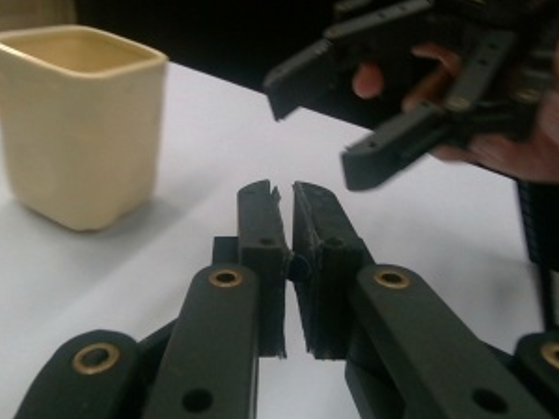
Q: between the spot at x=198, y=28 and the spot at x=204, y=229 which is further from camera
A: The spot at x=198, y=28
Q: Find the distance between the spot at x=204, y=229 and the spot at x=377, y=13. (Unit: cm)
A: 17.8 cm
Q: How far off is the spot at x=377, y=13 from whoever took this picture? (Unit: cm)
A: 19.2 cm
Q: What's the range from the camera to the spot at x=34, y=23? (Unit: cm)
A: 149.5 cm
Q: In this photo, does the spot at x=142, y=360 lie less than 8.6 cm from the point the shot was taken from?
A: Yes
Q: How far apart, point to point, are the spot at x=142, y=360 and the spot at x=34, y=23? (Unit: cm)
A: 188.0 cm
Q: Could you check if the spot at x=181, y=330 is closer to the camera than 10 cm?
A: Yes
